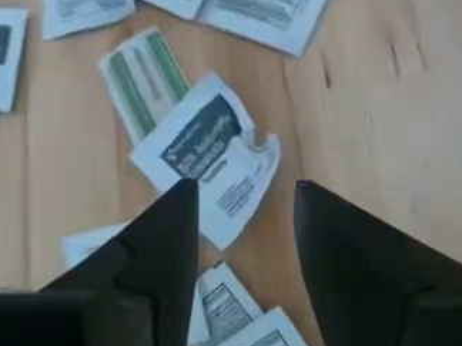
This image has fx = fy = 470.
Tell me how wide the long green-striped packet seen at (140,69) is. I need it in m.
0.033 m
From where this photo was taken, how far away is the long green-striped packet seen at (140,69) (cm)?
It's 20.8 cm away.
